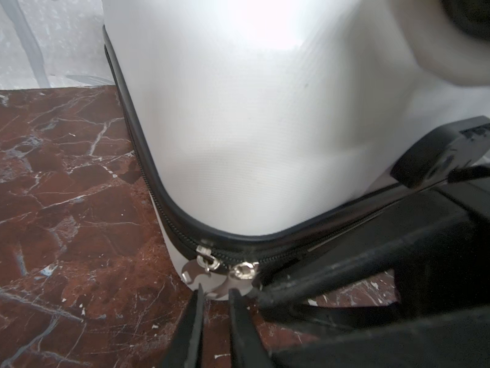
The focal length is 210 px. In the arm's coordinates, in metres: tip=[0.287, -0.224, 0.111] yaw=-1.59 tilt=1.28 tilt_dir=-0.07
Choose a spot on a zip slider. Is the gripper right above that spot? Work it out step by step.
Zip slider: pixel (206, 263)
Going straight down, the gripper lands at: (194, 351)
Error right in the picture: about -0.005 m, ignoring height (the point only appears right of the landing spot because of the viewpoint)
Error up in the picture: about 0.016 m
Picture right, in the arm's axes = (cos(yaw), sin(yaw)) = (cos(-1.59), sin(-1.59)) = (-0.019, -1.000)
Picture up, in the arm's axes = (-sin(yaw), cos(yaw)) = (1.000, -0.019)
Move = error right * picture right + error up * picture up = -0.005 * (-0.019, -1.000) + 0.016 * (1.000, -0.019) = (0.016, 0.005) m
Target = tip + move = (0.287, -0.224) + (0.016, 0.005) = (0.303, -0.219) m
Distance to move = sqrt(0.016^2 + 0.005^2) = 0.017 m
Lined up (within 0.02 m)? 0.017 < 0.02, so yes
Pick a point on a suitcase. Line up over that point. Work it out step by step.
Suitcase: pixel (277, 100)
Going straight down, the gripper lands at: (194, 351)
Error right in the picture: about 0.006 m
Error up in the picture: about 0.029 m
Picture right, in the arm's axes = (cos(yaw), sin(yaw)) = (cos(-1.59), sin(-1.59)) = (-0.019, -1.000)
Picture up, in the arm's axes = (-sin(yaw), cos(yaw)) = (1.000, -0.019)
Move = error right * picture right + error up * picture up = 0.006 * (-0.019, -1.000) + 0.029 * (1.000, -0.019) = (0.029, -0.007) m
Target = tip + move = (0.287, -0.224) + (0.029, -0.007) = (0.316, -0.231) m
Distance to move = sqrt(0.029^2 + (-0.007)^2) = 0.030 m
Lined up already (within 0.02 m)? 0.030 >= 0.02, so no
